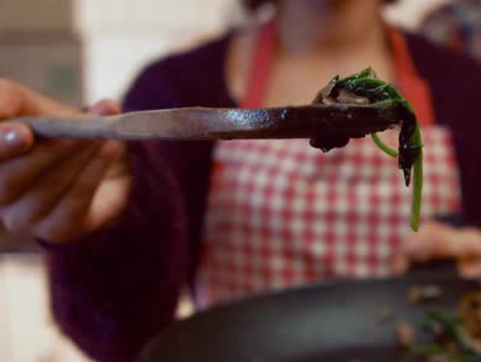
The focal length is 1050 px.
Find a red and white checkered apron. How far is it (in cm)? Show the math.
Location: (315, 209)
Endpoints: (203, 251), (454, 158)
Apparent size = sqrt((454 - 203)^2 + (251 - 158)^2) = 268 px
True size: about 31.1 cm
Depth = focal length * true size / apparent size = 1050 * 31.1 / 268 = 121.8 cm
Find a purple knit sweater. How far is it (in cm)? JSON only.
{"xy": [177, 190], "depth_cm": 100.8}
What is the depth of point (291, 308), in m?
0.968
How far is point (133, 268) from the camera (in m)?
0.972
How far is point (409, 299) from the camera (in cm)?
100.7
